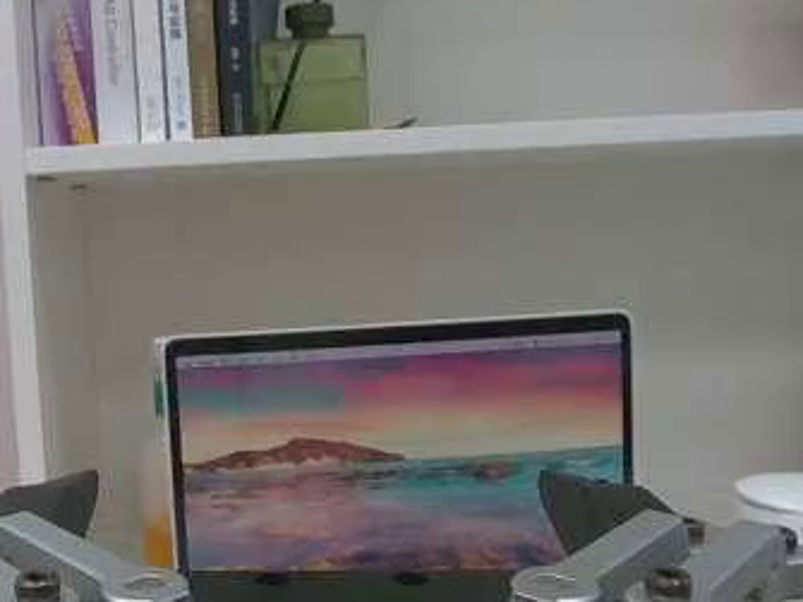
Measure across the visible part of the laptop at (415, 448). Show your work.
True size ≈ 29.8 cm
Edges: (170, 461), (630, 437)
Size in pixels = √((630 − 170)² + (461 − 437)²) = 461 px
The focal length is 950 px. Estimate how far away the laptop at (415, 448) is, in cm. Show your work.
Depth = focal length × true size / size in pixels = 950 × 29.8 / 461 = 61.4 cm
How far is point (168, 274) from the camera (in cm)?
90.7
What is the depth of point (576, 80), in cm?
90.9
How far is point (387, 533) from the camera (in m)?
0.610
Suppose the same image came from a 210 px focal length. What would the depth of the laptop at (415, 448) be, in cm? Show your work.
Depth = focal length × true size / size in pixels = 210 × 29.8 / 461 = 13.6 cm
